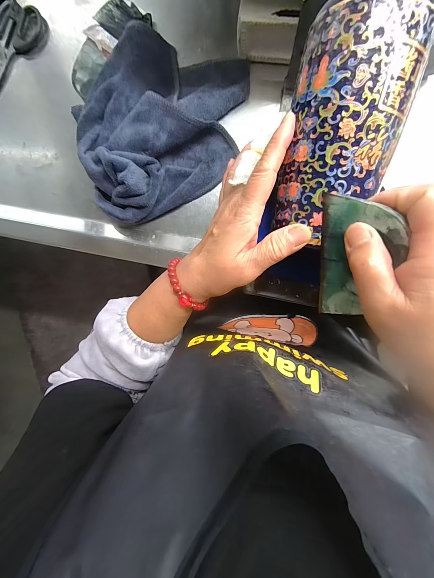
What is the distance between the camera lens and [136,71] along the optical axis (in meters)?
0.28

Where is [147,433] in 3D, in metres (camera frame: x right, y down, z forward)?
(-0.048, 0.099, 0.166)

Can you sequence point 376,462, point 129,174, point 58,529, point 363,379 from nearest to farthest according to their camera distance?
1. point 58,529
2. point 376,462
3. point 363,379
4. point 129,174

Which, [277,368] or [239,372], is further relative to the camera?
[277,368]

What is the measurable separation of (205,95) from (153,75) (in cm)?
6.7

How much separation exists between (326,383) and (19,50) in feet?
1.76

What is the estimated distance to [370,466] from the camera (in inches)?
5.75

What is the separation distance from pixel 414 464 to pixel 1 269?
1642 mm

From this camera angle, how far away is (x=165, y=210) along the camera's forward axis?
0.30 metres

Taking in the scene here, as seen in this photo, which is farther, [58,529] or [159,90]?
[159,90]

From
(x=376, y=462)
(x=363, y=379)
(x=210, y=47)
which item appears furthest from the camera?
(x=210, y=47)

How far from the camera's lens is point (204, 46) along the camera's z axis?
29.9 cm

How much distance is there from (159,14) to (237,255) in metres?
0.34

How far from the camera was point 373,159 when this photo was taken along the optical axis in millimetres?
171

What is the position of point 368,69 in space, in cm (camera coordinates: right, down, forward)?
(9.4, -13.7, 15.3)

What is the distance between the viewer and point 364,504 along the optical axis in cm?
12.2

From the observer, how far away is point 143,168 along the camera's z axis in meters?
0.29

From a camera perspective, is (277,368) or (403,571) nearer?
(403,571)

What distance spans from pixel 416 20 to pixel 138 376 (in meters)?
0.34

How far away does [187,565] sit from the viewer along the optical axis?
110mm

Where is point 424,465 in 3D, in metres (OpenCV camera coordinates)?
(0.129, 0.110, 0.150)

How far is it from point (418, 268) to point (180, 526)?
0.19m

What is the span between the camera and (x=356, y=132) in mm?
164
